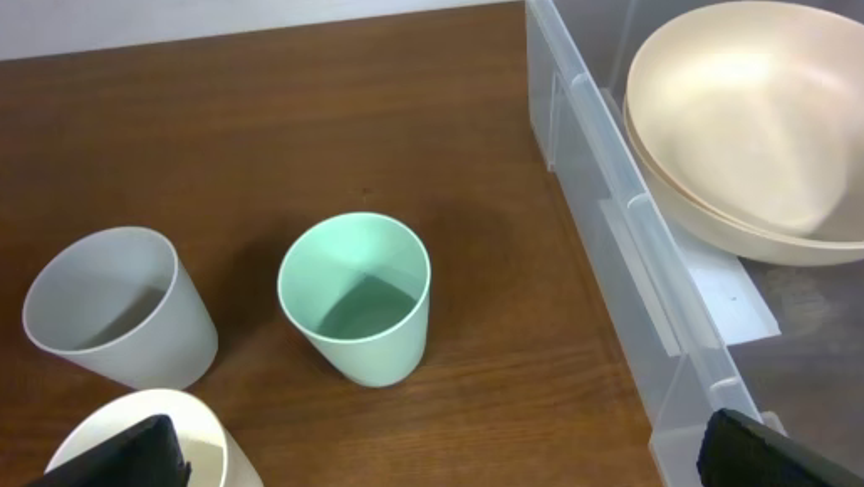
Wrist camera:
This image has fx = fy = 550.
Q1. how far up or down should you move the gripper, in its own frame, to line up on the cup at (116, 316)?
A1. down: 10.8 centimetres

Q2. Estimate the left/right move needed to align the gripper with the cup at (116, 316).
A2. left: 20.0 centimetres

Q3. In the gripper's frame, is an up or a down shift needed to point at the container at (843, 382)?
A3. down

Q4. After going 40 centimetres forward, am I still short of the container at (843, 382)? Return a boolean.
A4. false

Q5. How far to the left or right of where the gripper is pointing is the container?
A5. right: 22.6 centimetres

